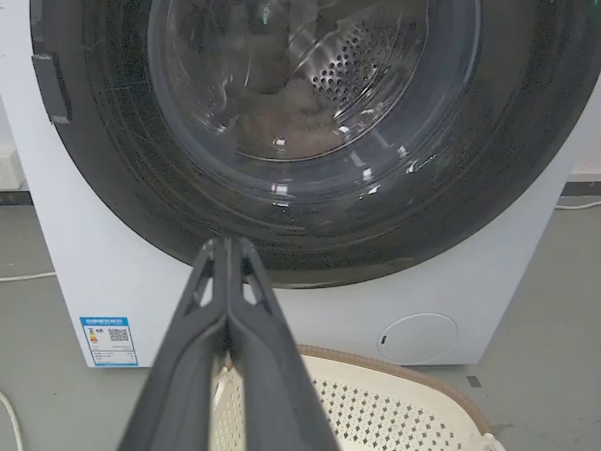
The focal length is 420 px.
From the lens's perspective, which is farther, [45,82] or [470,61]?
[470,61]

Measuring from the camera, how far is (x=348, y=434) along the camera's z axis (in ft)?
1.891

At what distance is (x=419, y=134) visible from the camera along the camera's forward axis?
1.524 ft

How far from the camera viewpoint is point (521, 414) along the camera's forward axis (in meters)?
0.667

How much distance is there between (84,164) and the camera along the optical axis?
1.302 feet

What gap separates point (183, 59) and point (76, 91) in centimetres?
11.2

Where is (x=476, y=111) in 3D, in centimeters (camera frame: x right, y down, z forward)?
(16.5, -10.8, 42.1)

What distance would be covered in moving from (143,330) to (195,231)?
8.69 inches

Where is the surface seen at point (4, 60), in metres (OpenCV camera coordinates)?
(-0.280, -0.159, 0.355)

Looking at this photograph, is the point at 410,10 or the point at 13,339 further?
the point at 13,339

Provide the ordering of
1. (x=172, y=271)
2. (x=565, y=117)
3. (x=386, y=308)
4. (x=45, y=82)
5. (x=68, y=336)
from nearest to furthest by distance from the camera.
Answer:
(x=45, y=82) → (x=565, y=117) → (x=172, y=271) → (x=386, y=308) → (x=68, y=336)

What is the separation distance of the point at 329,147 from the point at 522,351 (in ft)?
1.760

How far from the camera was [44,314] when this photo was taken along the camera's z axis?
736mm

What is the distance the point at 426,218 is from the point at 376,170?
0.074 metres

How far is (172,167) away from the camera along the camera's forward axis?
43.0 centimetres

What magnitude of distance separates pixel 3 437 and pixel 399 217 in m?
0.621

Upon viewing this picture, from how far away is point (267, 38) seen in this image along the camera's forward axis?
1.382 ft

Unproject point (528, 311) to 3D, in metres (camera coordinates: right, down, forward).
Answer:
(0.426, 0.162, 0.852)

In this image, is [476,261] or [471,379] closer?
[476,261]

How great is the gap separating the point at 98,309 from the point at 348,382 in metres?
0.348

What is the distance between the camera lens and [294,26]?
418mm

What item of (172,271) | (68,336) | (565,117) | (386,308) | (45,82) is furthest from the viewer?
(68,336)

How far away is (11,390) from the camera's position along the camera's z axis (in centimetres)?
60.0
